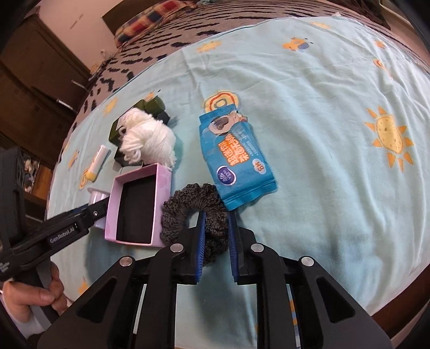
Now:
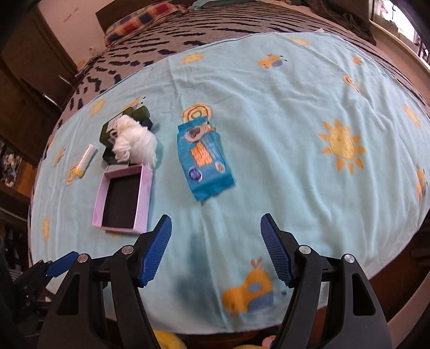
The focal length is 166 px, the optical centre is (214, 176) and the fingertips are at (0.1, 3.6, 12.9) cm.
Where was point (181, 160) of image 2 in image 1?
[207, 157]
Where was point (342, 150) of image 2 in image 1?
[391, 142]
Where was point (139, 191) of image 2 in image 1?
[156, 196]
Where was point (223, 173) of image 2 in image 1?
[263, 173]
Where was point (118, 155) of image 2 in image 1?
[128, 156]
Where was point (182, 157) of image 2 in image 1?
[207, 153]
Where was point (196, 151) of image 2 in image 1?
[226, 146]
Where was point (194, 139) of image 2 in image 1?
[222, 130]
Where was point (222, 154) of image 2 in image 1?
[260, 149]
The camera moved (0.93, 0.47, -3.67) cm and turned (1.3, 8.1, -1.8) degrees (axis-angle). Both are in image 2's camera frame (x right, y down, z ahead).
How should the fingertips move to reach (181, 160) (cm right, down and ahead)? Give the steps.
Match in image 1: (207, 157)
Lens distortion: small
Without the rotation = (207, 157) rotated by (-1.3, -8.1, 1.8) degrees = (184, 160)
Shift in x = 184 - 181 = 3 px, too small to triangulate
Depth by eye ~ 16.7 cm
Right of the camera = (x - centre x) * depth / focal length = (181 - 214) * 16.7 / 166 = -3.3 cm
Down from the camera = (y - centre y) * depth / focal length = (160 - 176) * 16.7 / 166 = -1.6 cm
From the fingertips = (right, down, depth) - fingertips = (-3.3, -1.6, 16.7) - (0.1, 3.6, 12.9) = (-3.4, -5.2, 3.8) cm
If I closed now, would that point be between the fingertips? no
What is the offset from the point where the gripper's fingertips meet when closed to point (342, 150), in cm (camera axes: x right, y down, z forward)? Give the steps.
Match in image 1: (391, 142)
Lens distortion: too large to triangulate
Depth by eye ~ 14.1 cm
Right of the camera ~ 14.2 cm
Down from the camera ~ -2.9 cm
From the fingertips = (right, down, depth) - fingertips = (14.2, -2.9, 14.1) - (0.1, 3.6, 12.9) = (14.1, -6.5, 1.2) cm
If I closed now, would that point be between the fingertips? no
